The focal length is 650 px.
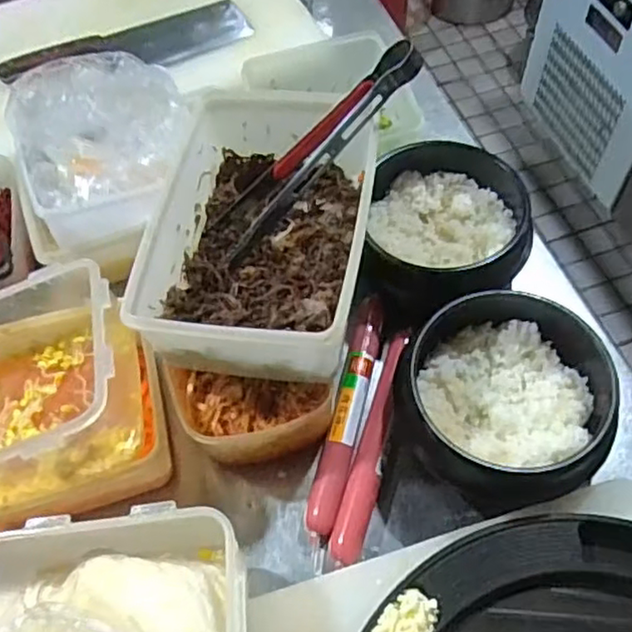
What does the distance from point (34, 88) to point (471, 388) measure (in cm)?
42.0

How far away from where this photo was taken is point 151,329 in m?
0.422

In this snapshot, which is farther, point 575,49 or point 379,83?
point 575,49

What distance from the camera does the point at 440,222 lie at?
60.6 centimetres

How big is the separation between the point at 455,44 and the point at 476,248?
4.922ft

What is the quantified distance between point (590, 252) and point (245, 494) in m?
1.230

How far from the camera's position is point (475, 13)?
1916 millimetres

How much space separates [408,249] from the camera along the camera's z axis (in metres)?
0.589

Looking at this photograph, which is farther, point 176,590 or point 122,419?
point 122,419

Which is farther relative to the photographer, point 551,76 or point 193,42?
point 551,76

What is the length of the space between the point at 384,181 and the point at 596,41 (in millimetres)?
887

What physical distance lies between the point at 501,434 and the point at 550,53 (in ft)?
3.774

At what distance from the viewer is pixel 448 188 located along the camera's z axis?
1.998 feet

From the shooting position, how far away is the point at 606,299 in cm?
145.8

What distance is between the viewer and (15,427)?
0.490 metres

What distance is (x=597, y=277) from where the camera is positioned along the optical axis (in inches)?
57.93

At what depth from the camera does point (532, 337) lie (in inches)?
20.48

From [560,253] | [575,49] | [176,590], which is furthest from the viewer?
[560,253]

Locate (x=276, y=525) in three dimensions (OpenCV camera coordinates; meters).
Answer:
(-0.030, 0.160, 0.499)

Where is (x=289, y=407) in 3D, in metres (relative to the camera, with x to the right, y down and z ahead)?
(-0.019, 0.066, 0.477)

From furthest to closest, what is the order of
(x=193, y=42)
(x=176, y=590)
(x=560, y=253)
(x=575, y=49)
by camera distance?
(x=560, y=253), (x=575, y=49), (x=193, y=42), (x=176, y=590)

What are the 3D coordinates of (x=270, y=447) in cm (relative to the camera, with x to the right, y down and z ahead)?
(-3.3, 9.6, 47.6)

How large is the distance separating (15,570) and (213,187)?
31.8 centimetres
